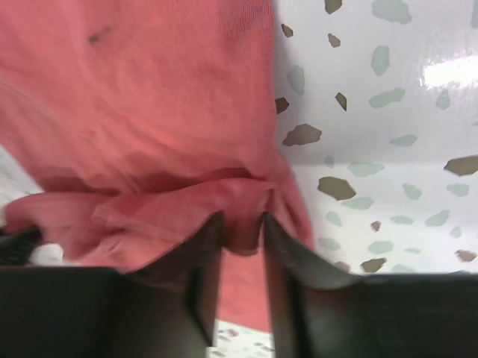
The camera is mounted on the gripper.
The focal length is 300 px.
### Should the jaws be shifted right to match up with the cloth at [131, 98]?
no

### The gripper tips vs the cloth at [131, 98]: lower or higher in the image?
lower

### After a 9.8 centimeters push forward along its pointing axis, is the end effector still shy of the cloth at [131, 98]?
no

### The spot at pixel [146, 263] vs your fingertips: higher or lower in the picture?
lower

